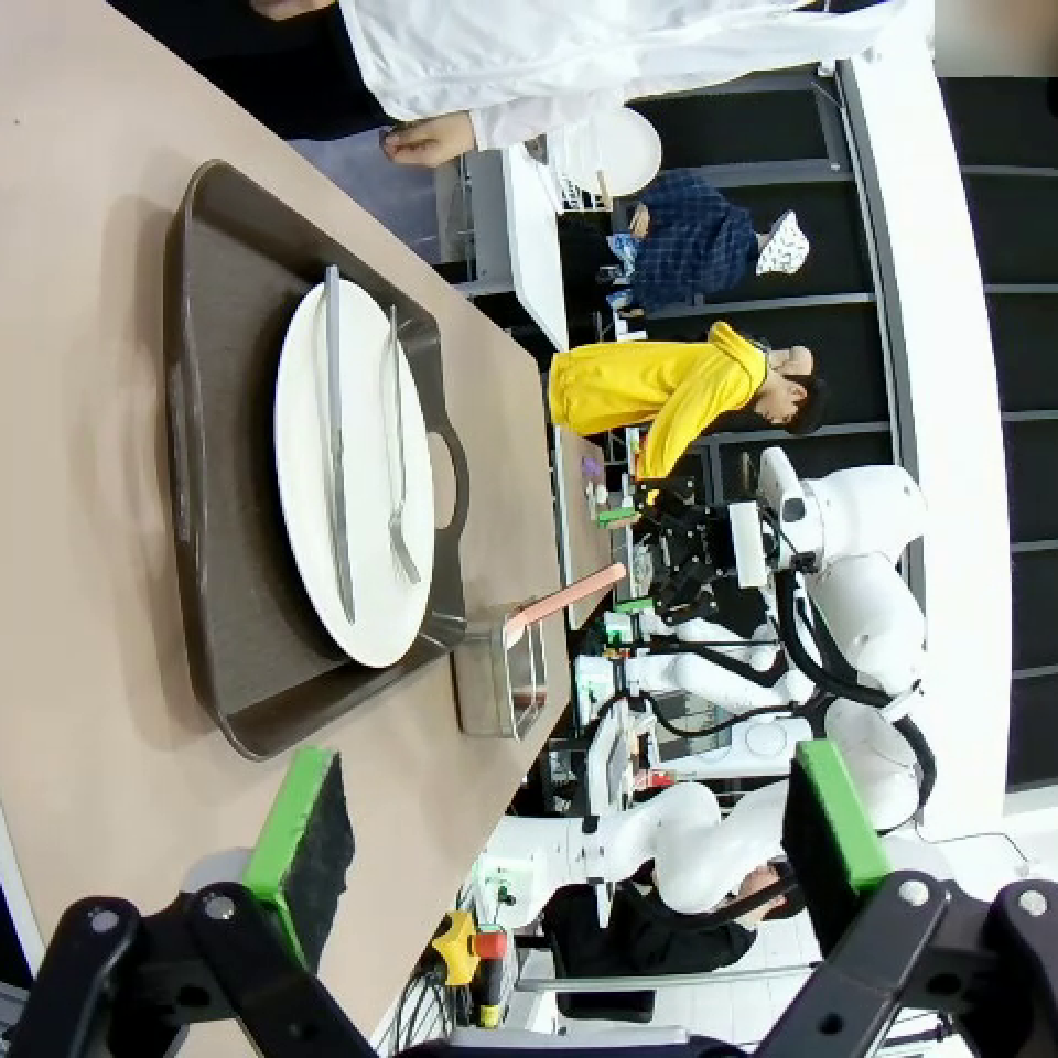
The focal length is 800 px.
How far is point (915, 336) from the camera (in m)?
4.26
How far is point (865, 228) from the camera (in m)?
4.53
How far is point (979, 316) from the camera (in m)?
4.16
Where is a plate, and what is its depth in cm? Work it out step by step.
Location: (351, 472)
Edges: (330, 267), (374, 666)
Apparent span = √((374 − 330)² + (666 − 267)²) = 401 px
Actual span ≈ 25.6 cm
Depth = focal length × actual span / apparent span = 800 × 25.6 / 401 = 51.1 cm
